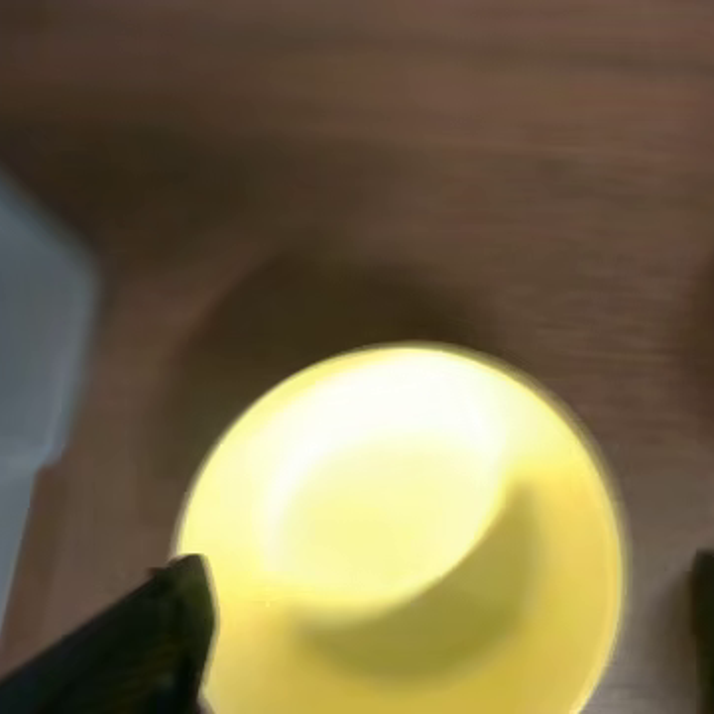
Looking at this frame, how far are the fingertips from the yellow bowl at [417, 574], in centimetres? No need to be exact.
~12 centimetres.

